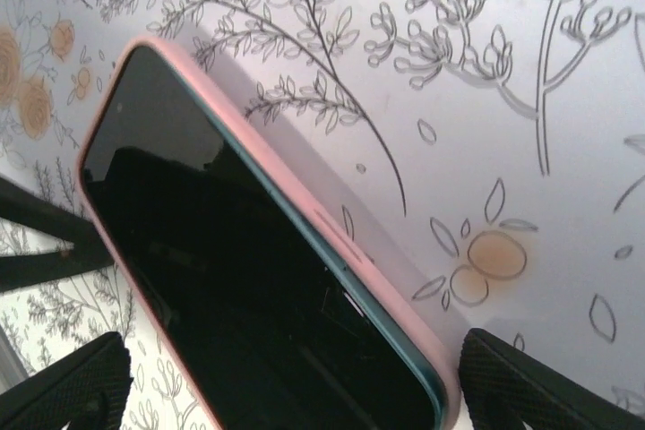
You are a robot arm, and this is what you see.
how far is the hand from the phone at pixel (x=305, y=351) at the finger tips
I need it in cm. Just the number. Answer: 1.0
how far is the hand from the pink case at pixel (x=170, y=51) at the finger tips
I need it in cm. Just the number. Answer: 10.4
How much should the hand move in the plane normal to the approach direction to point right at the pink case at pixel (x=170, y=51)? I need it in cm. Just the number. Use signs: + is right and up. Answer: (-4.4, 6.7)
